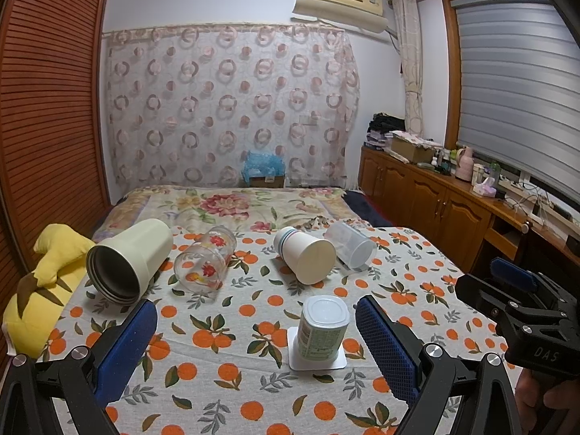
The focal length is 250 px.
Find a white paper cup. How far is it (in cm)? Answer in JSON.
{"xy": [304, 254], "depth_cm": 32.7}
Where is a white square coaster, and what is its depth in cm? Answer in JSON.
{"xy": [311, 364], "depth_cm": 22.9}
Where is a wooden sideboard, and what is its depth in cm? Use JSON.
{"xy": [439, 201], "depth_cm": 128.6}
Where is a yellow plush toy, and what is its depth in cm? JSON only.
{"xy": [48, 290], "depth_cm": 39.5}
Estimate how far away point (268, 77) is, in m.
1.878
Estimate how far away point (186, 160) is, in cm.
212.2
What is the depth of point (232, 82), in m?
1.867
